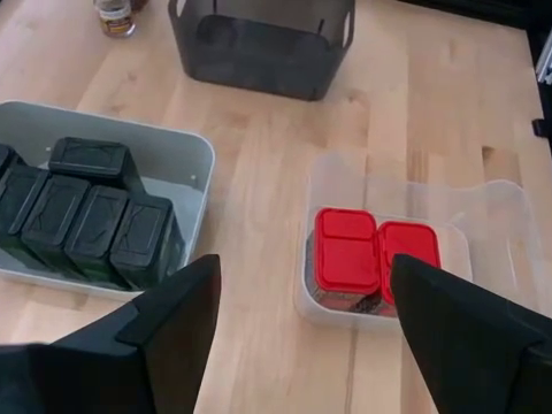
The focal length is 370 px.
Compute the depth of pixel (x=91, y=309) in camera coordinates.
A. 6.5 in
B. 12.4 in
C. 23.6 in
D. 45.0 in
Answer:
B
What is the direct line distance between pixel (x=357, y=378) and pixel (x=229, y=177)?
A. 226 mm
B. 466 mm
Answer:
A
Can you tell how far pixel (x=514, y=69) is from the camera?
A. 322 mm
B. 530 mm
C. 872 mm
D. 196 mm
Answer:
B
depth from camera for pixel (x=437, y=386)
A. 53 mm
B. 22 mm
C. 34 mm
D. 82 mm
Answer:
D
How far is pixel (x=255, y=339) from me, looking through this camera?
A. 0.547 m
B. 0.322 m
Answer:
B
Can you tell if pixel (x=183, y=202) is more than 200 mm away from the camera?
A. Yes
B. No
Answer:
A
